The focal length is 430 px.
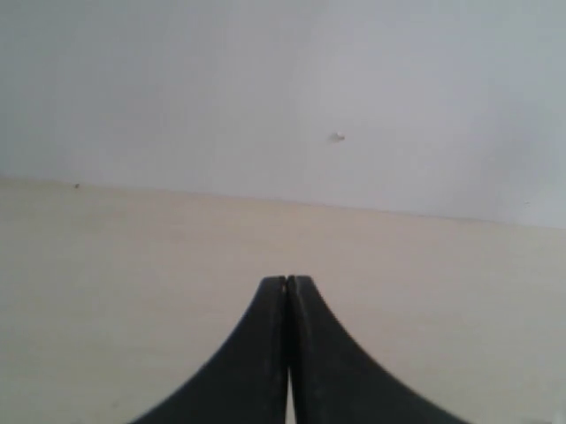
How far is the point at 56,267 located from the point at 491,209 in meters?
0.612

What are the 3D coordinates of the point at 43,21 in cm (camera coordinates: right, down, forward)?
(-29.0, -20.9, 53.7)

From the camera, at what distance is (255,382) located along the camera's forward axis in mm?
69

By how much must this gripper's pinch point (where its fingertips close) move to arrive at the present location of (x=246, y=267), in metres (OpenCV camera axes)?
(-0.043, 0.057, 0.395)

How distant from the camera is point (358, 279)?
1.702ft

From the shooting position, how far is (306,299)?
0.100 metres

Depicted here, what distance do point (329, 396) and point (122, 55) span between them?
575 millimetres

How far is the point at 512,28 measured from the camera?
55.5 cm

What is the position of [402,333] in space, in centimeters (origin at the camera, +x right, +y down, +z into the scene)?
(12.2, 14.3, 44.2)

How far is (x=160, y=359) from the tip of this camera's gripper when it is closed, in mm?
295

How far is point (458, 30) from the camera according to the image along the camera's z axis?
1.820 ft

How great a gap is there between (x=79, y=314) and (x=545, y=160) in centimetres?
64.4

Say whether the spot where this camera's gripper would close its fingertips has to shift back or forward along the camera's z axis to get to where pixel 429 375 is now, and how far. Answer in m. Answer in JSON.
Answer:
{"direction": "forward", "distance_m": 0.275}

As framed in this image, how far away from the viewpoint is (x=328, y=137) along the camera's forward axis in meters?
0.620

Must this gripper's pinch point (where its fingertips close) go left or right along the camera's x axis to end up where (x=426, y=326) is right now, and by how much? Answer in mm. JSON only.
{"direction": "right", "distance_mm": 150}

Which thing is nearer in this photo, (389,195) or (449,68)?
(449,68)

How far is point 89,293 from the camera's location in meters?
0.439

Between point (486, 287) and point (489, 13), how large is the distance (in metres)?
0.339

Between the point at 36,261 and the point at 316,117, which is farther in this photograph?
the point at 316,117

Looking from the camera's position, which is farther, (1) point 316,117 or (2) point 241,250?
(1) point 316,117

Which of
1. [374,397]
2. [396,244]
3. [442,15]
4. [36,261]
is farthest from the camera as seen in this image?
[396,244]

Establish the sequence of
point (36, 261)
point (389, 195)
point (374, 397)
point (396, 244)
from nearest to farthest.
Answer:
point (374, 397)
point (36, 261)
point (396, 244)
point (389, 195)

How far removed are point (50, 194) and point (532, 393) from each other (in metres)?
0.619

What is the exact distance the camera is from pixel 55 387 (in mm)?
336

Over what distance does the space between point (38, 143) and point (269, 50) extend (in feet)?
1.139

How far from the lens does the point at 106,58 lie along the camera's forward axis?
22.08 inches

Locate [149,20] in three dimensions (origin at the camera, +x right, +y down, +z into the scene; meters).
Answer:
(-0.162, -0.211, 0.539)
